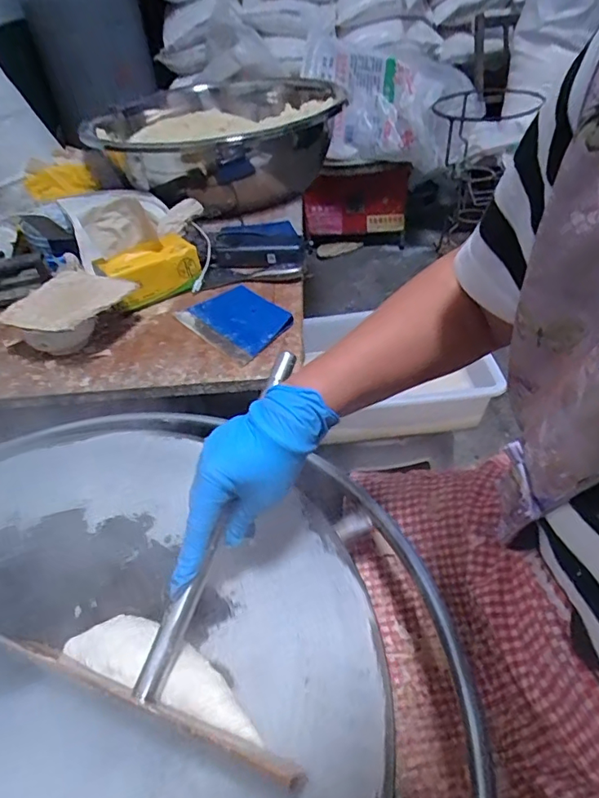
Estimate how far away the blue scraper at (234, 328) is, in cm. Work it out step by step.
Edges: (175, 315), (292, 321)
Actual size ≈ 18.6 cm
Apparent size = √((292 − 175)² + (321 − 315)²) = 117 px
Focal length ≈ 520 px
Distance = focal length × actual size / apparent size = 520 × 18.6 / 117 = 82.7 cm
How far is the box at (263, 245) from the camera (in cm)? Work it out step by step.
Edges: (211, 248), (304, 243)
Actual size ≈ 17.6 cm
Apparent size = √((304 − 211)² + (248 − 243)²) = 93 px
Distance = focal length × actual size / apparent size = 520 × 17.6 / 93 = 98.4 cm
